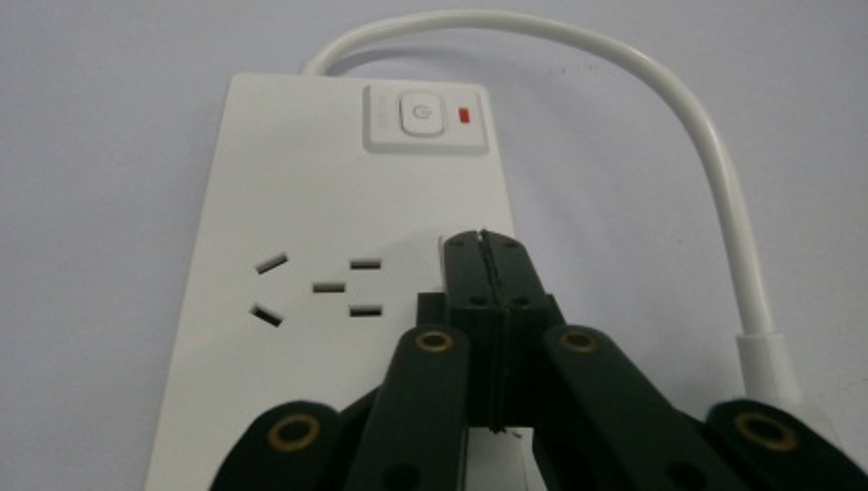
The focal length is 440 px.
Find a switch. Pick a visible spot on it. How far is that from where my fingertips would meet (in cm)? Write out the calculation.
Where the fingertips would meet: pixel (474, 271), depth ≈ 11.2 cm
Switch: pixel (420, 103), depth ≈ 14.0 cm
Ahead = object depth − fingertip depth = 14.0 − 11.2 = 2.8 cm
Right of the fingertips ≈ -1.4 cm
Down from the fingertips ≈ -5.1 cm
Distance = √(ahead² + right² + down²) = √(2.8² + (-1.4)² + (-5.1)²) = 6.0 cm
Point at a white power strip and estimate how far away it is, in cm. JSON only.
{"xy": [357, 172], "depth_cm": 12.7}
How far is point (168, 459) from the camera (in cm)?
8.8
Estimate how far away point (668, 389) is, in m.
0.132
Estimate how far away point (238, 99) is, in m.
0.135
